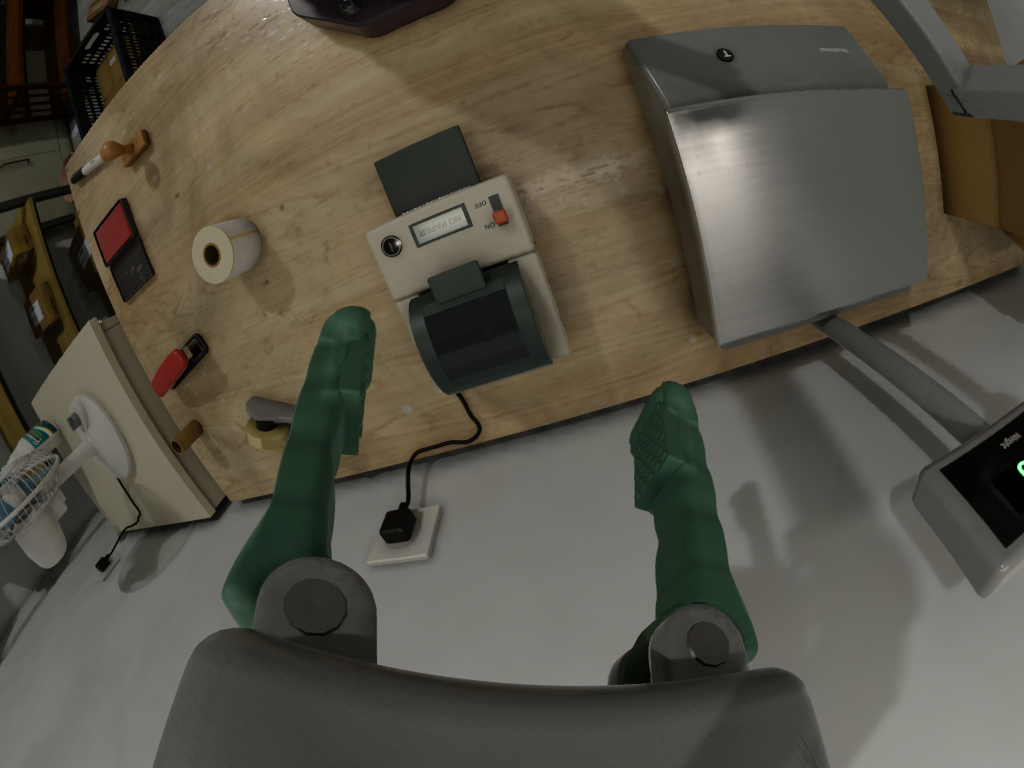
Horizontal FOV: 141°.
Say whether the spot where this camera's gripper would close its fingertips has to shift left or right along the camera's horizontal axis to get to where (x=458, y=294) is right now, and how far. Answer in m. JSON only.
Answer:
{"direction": "left", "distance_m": 0.049}

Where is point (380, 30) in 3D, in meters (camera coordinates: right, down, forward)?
(-0.139, -0.374, 0.313)

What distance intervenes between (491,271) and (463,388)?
0.392 feet

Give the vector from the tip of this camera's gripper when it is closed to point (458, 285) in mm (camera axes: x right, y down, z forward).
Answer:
(-48, -88, 229)

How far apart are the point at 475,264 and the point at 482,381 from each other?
116mm

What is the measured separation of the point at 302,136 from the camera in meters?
0.384

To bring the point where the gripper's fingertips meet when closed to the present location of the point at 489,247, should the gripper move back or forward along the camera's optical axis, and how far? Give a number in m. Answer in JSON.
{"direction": "forward", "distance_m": 0.237}

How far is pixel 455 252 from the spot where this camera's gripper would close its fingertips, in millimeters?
276

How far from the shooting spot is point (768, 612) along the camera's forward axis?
0.238 m

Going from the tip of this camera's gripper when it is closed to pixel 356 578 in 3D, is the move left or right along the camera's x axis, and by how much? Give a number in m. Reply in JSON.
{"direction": "left", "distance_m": 0.023}

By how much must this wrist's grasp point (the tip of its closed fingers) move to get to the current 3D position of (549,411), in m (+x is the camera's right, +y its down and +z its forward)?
(0.048, 0.036, 0.403)

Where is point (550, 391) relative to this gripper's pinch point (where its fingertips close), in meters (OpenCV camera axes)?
(0.048, 0.010, 0.389)

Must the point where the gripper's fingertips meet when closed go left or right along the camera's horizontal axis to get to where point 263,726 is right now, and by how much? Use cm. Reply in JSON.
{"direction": "left", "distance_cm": 2.4}

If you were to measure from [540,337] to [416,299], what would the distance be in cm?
12.6

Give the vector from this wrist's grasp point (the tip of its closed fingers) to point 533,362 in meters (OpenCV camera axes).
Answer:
(0.020, -0.020, 0.257)

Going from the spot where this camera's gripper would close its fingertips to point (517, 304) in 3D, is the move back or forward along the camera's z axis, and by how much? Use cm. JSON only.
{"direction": "forward", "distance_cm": 22.4}

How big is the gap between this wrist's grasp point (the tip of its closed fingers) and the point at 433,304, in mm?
263

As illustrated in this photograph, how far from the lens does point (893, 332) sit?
43.0cm

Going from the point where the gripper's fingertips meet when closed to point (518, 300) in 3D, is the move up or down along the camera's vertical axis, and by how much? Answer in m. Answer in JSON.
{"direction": "up", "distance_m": 0.072}

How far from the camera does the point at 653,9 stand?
0.302 m
